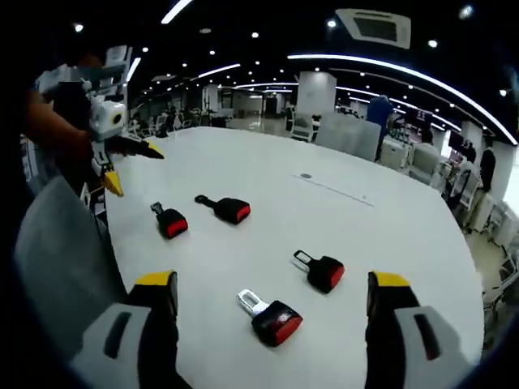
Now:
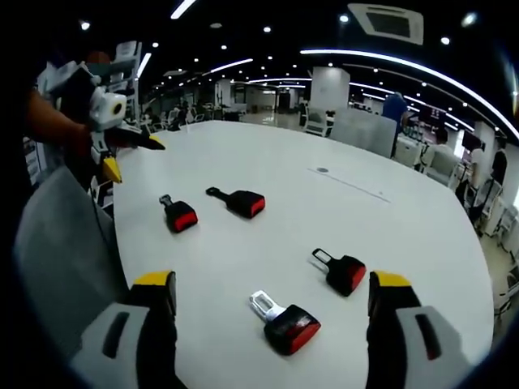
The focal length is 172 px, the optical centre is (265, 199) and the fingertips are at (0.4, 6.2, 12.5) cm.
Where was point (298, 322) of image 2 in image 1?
[281, 315]
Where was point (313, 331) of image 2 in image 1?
[296, 324]
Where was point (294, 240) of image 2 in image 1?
[277, 243]
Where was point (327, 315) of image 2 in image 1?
[308, 310]
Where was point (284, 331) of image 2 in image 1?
[269, 324]
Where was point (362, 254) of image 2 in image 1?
[344, 255]
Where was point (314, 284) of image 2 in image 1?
[296, 282]
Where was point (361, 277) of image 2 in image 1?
[340, 276]
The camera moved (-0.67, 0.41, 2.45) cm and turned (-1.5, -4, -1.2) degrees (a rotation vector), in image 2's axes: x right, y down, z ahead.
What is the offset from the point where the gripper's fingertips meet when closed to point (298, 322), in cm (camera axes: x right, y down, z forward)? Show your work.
In image 1: (281, 315)
Lens distortion: too large to triangulate
Estimated depth ~ 13.9 cm
Right of the camera ~ 3.3 cm
Down from the camera ~ 12.5 cm
From the fingertips = (right, down, depth) - fingertips = (3.3, 12.5, 13.9) - (0.4, 6.2, 12.5) = (2.9, 6.3, 1.4) cm
Between the fingers? no
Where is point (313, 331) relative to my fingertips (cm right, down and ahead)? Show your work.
In image 1: (296, 324)
Lens distortion: too large to triangulate
Estimated depth ~ 13.5 cm
Right of the camera ~ 5.0 cm
Down from the camera ~ 13.9 cm
From the fingertips = (right, down, depth) - fingertips = (5.0, 13.9, 13.5) - (0.4, 6.2, 12.5) = (4.6, 7.7, 1.0) cm
Between the fingers? no
